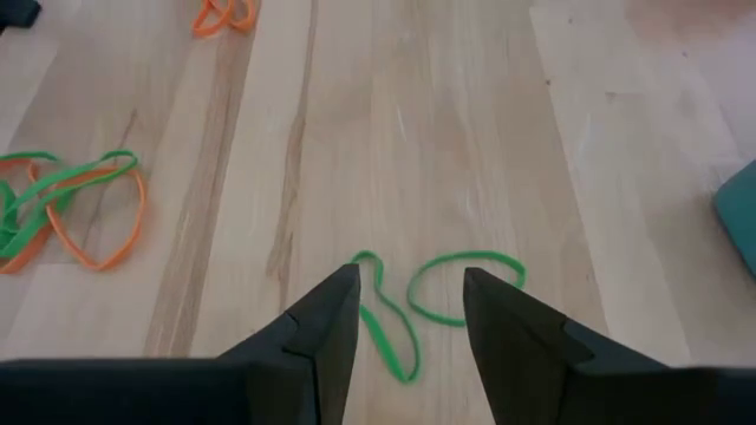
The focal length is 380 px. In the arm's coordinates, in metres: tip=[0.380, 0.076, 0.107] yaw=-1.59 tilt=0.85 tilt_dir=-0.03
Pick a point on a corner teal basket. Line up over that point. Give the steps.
Corner teal basket: pixel (736, 194)
Spot straight below the gripper: (396, 344)
Gap right in the image ≈ 0.218 m
Gap up in the image ≈ 0.091 m
Image right, in the arm's axes = (cos(yaw), sin(yaw)) = (cos(-1.59), sin(-1.59)) = (-0.019, -1.000)
Image up, in the arm's axes = (-sin(yaw), cos(yaw)) = (1.000, -0.019)
Move = gap right · image right + gap up · image up = 0.218 · (-0.019, -1.000) + 0.091 · (1.000, -0.019) = (0.087, -0.220) m
New position = tip + move = (0.380, 0.076) + (0.087, -0.220) = (0.467, -0.144) m
Length of the move = √(0.087² + (-0.220)²) = 0.237 m
Lined up before the move (within 0.02 m)? 0.237 ≥ 0.02, so no
